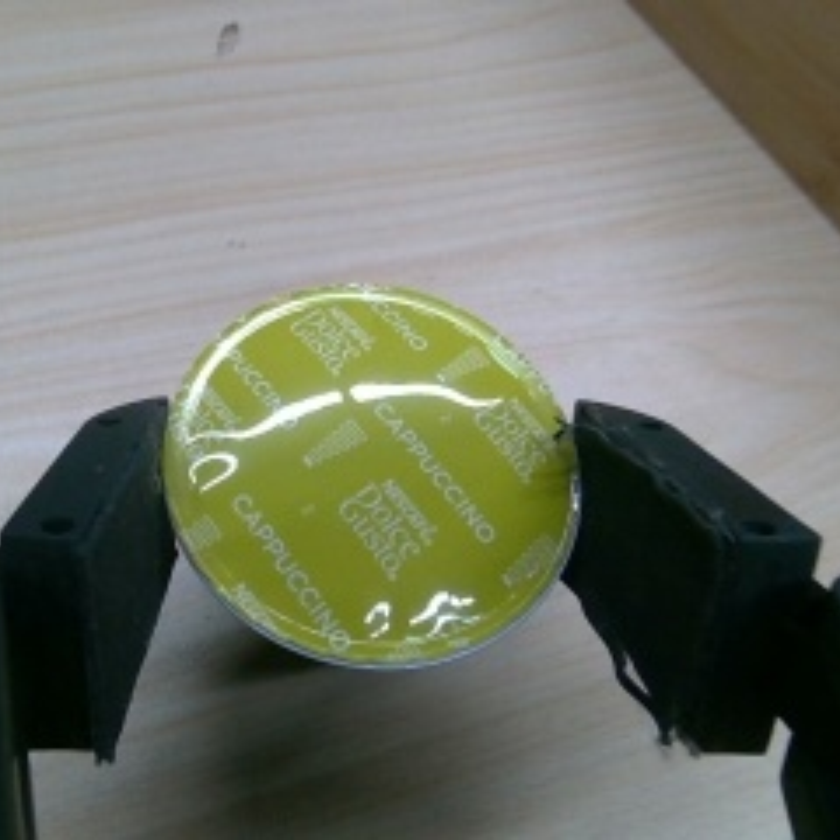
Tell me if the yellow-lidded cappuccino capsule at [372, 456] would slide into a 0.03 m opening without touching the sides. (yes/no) no
